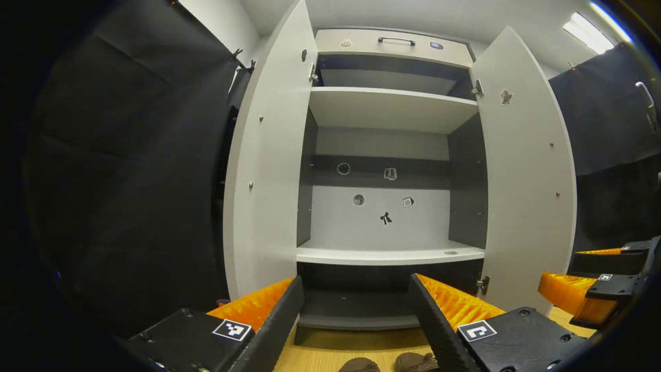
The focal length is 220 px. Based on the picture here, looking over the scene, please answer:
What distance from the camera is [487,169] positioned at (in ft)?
1.29

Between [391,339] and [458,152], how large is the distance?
2.121ft

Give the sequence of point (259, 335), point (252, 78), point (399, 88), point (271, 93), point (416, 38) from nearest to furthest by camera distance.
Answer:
point (259, 335) < point (252, 78) < point (271, 93) < point (416, 38) < point (399, 88)

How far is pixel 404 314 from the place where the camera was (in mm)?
425

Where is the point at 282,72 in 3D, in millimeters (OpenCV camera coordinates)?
(-81, -199, 290)

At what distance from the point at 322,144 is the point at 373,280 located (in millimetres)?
515

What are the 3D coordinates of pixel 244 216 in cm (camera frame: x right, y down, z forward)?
(-9.4, 3.7, 22.0)

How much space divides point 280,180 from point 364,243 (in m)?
0.43

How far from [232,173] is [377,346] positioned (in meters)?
0.55

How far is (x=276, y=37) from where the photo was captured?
0.768 feet

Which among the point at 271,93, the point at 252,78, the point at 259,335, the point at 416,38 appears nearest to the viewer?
the point at 259,335

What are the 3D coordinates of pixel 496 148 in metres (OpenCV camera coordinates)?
(0.348, -0.092, 0.356)

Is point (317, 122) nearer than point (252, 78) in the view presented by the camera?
No

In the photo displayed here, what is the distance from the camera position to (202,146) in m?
0.80

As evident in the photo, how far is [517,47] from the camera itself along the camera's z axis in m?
0.21

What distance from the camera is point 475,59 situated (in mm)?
436

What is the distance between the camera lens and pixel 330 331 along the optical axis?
47.2cm

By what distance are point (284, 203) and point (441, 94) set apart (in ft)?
2.13

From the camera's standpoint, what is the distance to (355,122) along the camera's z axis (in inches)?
25.35

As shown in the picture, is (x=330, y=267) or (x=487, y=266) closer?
(x=487, y=266)

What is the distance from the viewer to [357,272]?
61.0 centimetres

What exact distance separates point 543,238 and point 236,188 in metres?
0.42
